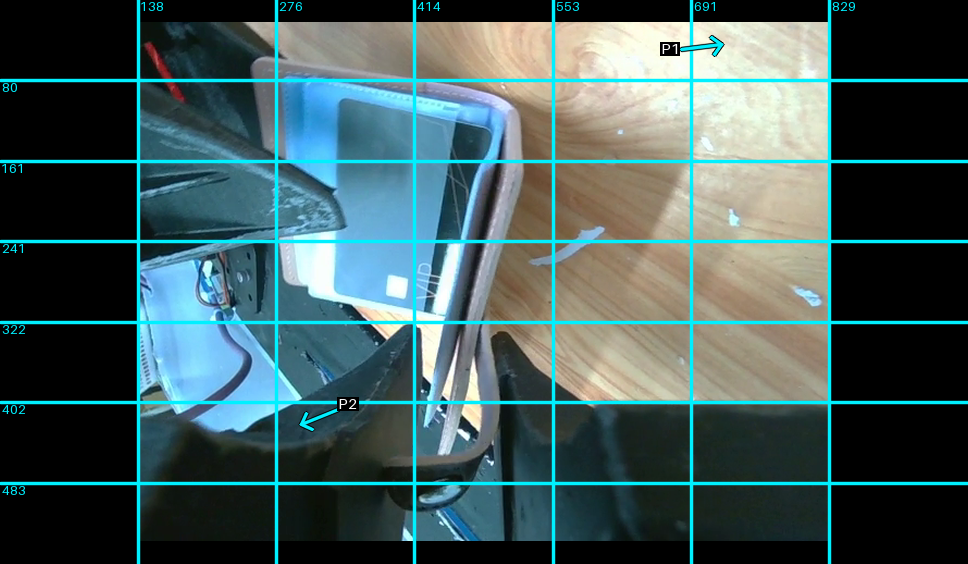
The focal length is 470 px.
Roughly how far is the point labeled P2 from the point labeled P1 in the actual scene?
approx. 12.7cm
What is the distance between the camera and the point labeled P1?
approx. 11.6cm
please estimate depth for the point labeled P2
approx. 7.5cm
